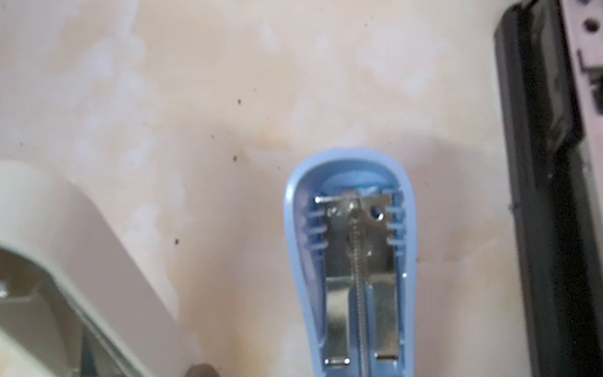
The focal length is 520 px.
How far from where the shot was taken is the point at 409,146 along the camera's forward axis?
0.489 feet

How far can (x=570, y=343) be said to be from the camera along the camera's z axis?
0.11 meters

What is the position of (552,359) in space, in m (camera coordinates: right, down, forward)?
(0.062, 0.039, 0.116)

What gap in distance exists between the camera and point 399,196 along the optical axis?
0.342 feet

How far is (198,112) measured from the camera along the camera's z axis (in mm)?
167

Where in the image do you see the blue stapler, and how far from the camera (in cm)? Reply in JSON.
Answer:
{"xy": [363, 333], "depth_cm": 11.6}

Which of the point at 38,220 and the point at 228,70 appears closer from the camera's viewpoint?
the point at 38,220

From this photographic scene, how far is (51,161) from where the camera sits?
0.17 metres

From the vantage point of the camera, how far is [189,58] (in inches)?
6.82

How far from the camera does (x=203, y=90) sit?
169 mm

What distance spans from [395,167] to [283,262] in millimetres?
55

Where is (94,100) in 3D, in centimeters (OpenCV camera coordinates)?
(-6.1, -2.3, 17.6)

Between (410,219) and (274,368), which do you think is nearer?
(410,219)

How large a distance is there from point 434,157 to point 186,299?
0.08m

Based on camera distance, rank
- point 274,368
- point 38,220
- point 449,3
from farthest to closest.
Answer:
point 449,3 → point 274,368 → point 38,220

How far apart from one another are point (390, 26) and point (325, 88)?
0.03 metres

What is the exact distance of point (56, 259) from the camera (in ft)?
0.28

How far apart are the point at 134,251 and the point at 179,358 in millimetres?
47
